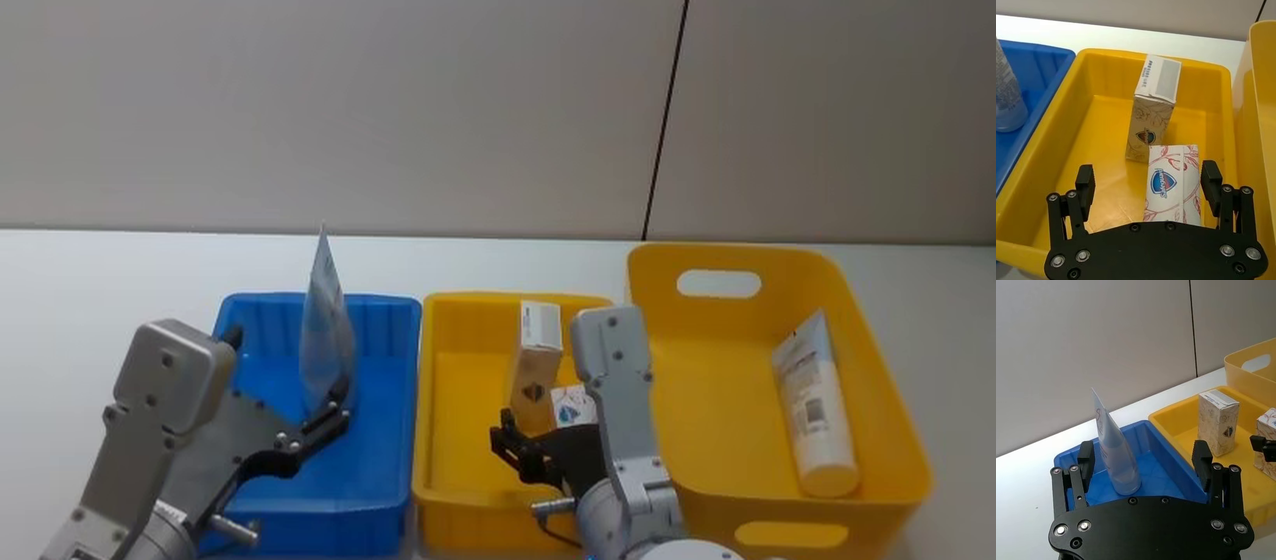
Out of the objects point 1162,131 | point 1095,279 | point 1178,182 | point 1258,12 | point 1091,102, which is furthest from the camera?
point 1258,12

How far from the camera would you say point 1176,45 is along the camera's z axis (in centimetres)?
43.0

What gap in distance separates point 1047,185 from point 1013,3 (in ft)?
1.268

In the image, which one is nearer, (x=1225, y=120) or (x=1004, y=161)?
(x=1004, y=161)

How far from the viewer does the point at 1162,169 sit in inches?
6.37

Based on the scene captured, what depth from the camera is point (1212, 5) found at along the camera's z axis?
399 millimetres

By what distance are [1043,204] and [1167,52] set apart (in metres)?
0.306

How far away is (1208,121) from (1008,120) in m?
0.234

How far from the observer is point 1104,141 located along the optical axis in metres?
0.300

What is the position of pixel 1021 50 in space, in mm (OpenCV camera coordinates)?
(-136, -107, 299)

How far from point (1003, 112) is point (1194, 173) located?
201mm

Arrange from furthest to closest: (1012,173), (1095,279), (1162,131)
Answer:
(1162,131)
(1012,173)
(1095,279)

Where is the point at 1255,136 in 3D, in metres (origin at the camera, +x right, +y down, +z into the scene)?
(0.090, -0.003, 0.187)

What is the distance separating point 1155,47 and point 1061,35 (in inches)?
6.39

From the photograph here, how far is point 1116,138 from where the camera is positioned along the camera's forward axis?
0.304 meters

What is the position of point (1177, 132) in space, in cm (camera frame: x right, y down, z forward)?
(5.2, -1.0, 31.5)

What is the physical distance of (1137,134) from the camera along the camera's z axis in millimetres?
245

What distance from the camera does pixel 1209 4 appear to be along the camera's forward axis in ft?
1.309

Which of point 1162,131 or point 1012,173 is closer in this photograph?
point 1012,173

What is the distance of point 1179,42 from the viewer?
1.423 ft

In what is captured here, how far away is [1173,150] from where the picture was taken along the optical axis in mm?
169

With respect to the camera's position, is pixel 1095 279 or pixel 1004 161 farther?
pixel 1004 161

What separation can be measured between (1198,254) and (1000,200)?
0.466ft
